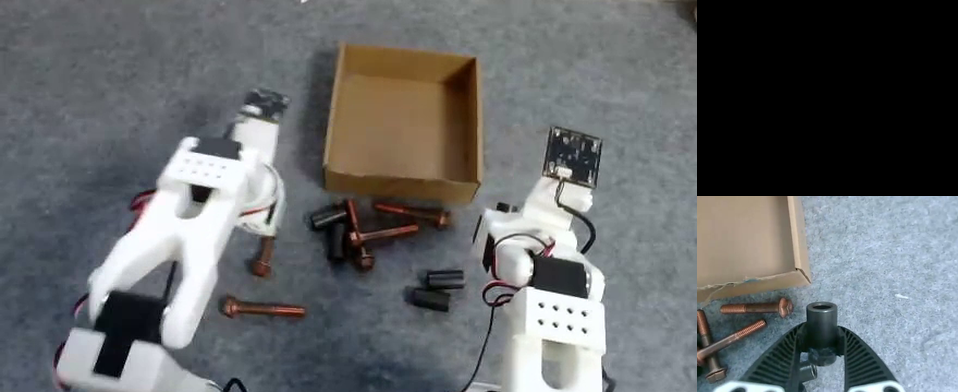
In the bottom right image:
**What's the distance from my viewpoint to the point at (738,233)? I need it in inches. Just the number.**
8.6

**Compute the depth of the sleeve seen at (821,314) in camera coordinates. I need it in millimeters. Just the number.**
111

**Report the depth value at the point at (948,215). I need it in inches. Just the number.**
7.9

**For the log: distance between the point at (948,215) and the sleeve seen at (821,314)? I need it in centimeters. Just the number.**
19.0

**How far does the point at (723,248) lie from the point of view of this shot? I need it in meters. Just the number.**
0.217

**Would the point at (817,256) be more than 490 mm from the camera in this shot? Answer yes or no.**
no

